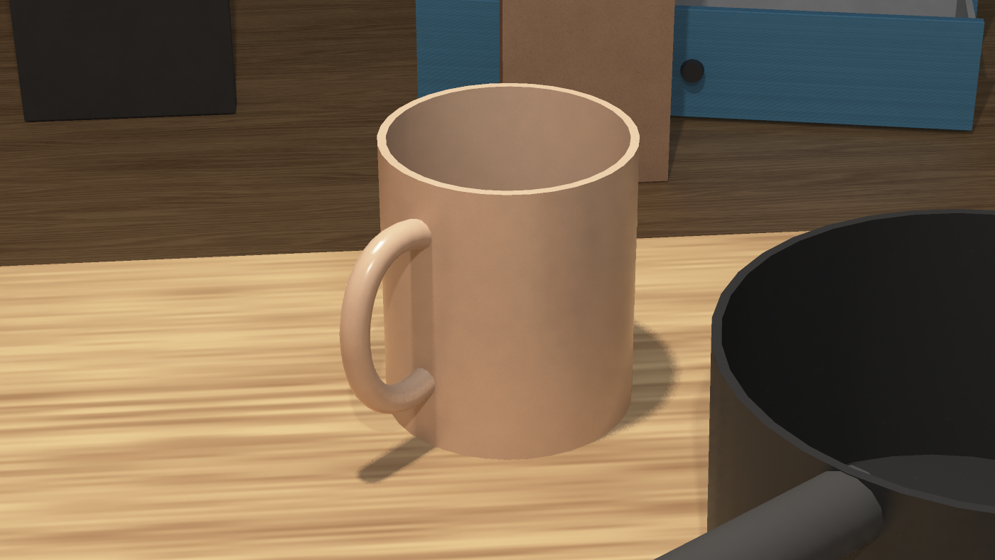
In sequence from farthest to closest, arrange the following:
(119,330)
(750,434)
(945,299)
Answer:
(119,330) > (945,299) > (750,434)

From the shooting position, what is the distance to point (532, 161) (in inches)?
29.32

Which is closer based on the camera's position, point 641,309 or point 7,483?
point 7,483

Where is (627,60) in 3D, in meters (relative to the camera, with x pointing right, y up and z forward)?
(0.140, 0.237, 2.217)

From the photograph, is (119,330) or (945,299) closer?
(945,299)

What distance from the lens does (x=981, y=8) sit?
9.018 ft

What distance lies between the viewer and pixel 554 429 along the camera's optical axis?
0.703m

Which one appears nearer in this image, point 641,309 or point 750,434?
point 750,434

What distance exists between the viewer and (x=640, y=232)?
219.3cm

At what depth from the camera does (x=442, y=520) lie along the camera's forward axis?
675 mm

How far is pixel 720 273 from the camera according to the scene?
820mm

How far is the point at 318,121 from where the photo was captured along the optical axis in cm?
244.4

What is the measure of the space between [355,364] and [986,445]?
0.215 m

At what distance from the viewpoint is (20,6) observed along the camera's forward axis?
237.1 cm

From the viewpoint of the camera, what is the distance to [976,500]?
67.7 cm

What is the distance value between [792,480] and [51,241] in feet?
5.666

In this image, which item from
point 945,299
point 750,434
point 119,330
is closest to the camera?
point 750,434

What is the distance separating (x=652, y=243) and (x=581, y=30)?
4.513 feet

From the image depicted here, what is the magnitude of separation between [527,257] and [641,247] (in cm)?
17.9

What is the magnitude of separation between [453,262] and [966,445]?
186 mm

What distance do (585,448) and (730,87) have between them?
173.3 cm

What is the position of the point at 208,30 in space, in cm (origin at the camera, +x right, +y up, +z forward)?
(-33.7, 29.2, 240.4)

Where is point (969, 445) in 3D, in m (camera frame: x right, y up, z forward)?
(0.160, -0.056, 0.697)
